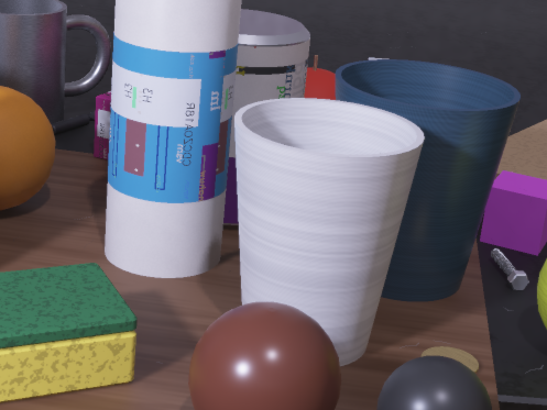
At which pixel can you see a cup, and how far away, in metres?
(321, 208), 0.449 metres

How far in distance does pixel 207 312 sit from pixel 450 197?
0.13 meters

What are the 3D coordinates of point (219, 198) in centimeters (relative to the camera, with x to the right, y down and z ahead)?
(-2.7, -0.3, 56.1)

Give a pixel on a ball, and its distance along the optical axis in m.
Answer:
(264, 377), 0.391 m

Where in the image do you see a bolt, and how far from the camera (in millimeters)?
(510, 270), 589 millimeters

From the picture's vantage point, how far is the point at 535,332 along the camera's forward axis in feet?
1.77

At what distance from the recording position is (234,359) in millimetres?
395

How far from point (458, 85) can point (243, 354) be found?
248 millimetres

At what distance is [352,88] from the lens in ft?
1.73

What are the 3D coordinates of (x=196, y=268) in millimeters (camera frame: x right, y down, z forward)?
(-39, 32, 563)

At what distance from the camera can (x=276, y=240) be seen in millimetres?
463

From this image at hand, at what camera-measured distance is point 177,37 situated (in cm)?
51.4

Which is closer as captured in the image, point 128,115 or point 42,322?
point 42,322

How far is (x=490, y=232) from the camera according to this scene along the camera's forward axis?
2.090 feet

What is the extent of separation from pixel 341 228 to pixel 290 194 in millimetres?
25

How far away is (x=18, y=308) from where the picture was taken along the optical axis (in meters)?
0.45

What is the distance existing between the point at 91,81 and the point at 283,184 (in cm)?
36.7

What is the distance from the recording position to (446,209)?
0.53 m
